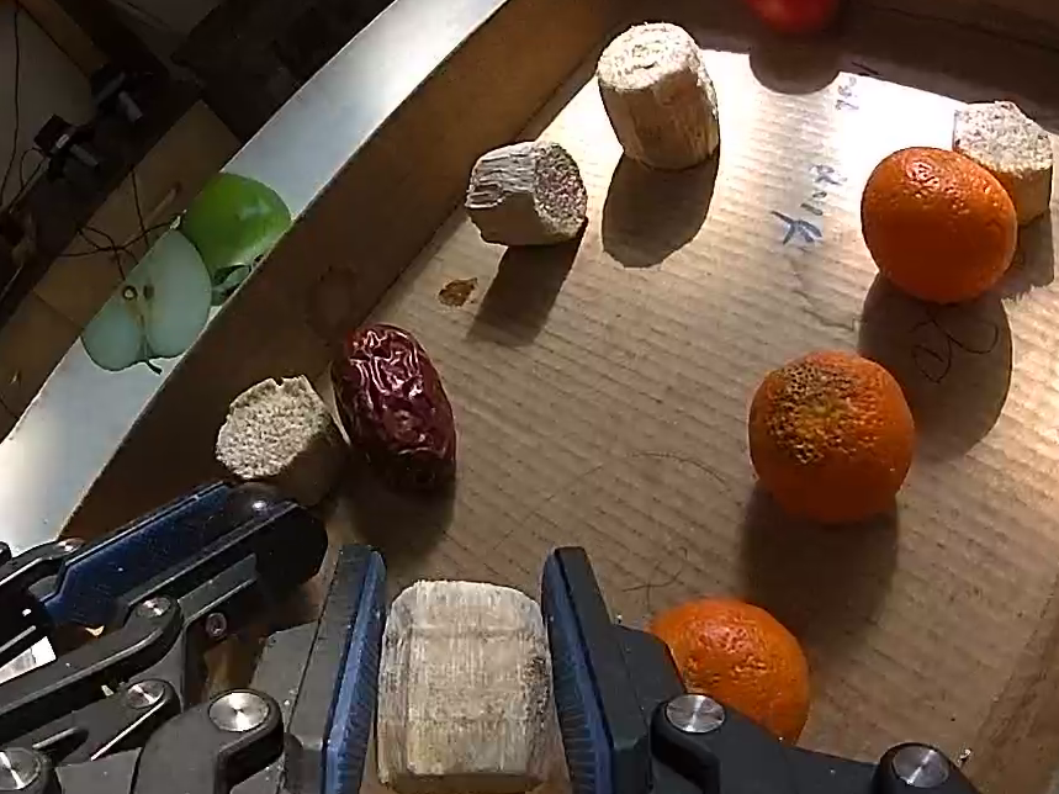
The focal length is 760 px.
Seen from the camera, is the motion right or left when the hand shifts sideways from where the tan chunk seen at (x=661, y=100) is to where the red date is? Left
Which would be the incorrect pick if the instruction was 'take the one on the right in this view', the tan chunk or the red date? The red date
